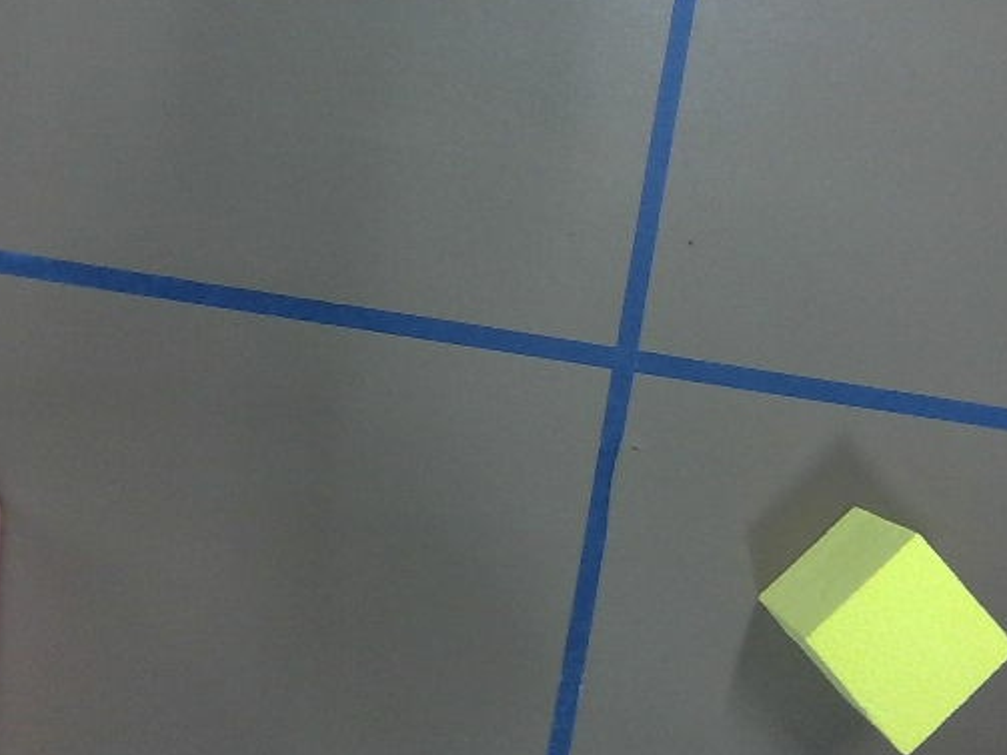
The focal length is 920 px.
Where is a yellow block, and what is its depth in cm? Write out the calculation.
Location: (871, 603)
Edge pixels: (829, 679), (948, 566)
Apparent size = √((948 - 829)² + (679 - 566)²) = 164 px
True size ≈ 6.3 cm
Depth = focal length × true size / apparent size = 920 × 6.3 / 164 = 35.3 cm
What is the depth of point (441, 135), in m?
0.412
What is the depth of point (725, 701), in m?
0.407
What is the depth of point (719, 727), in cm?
40.6
